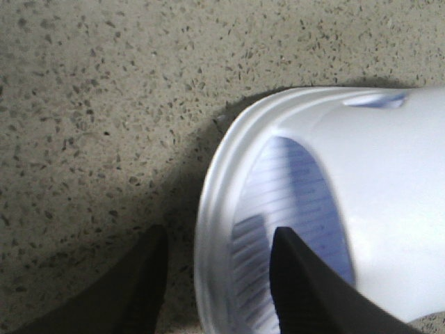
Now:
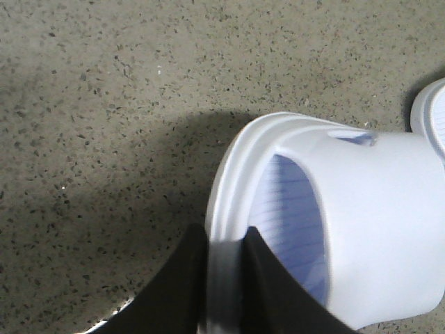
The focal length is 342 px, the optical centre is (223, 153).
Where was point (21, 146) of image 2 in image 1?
[28, 25]
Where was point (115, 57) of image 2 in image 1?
out of view
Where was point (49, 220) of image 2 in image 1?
[66, 134]
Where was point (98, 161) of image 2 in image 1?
[132, 62]
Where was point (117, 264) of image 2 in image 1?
[153, 200]
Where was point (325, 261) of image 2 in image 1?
moved
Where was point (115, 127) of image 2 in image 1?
[156, 18]
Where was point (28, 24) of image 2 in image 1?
out of view
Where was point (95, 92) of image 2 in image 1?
out of view
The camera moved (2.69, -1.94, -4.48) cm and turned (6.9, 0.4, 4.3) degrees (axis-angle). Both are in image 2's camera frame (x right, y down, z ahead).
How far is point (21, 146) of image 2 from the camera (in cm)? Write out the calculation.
Same point in image 1: (28, 25)
Lens distortion: small
With the camera's turn undone = (28, 25) rotated by (-6.9, -0.4, -4.3) degrees = (24, 84)
Parallax in y = 84 - 146 = -62 px
Pixels from centre = 84 - 153 = -69 px
Depth = (focal length * move down - pixels from centre * move ahead) / parallax = (342 * (-1.94) - (-69) * (-4.48)) / (-62) = (-663.48 - 309.12) / (-62) = -972.6 / (-62) = 15.7 cm
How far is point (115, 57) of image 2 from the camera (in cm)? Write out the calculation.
Same point in image 1: out of view, so can't triangulate
Depth by eye ~ 18.7 cm
